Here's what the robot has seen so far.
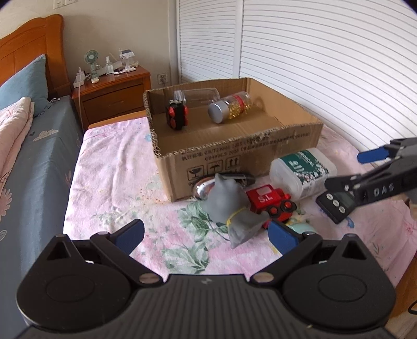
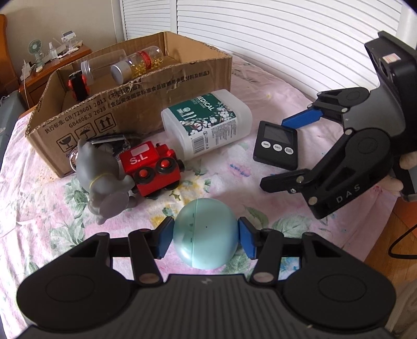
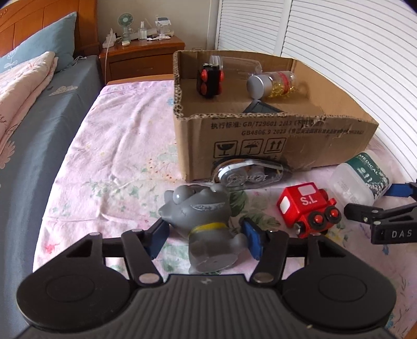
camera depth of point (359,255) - 14.3cm
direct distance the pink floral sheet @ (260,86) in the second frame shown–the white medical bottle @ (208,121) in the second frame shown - 18.6cm
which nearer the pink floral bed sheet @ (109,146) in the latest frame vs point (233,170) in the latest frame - point (233,170) in the latest frame
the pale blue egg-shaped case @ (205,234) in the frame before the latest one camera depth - 12.7cm
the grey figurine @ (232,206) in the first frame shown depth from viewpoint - 19.5cm
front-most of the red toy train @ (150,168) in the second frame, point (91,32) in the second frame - the red toy train @ (150,168) in the second frame
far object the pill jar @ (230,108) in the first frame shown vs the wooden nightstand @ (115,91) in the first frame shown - the wooden nightstand
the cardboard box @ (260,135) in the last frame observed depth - 15.9cm
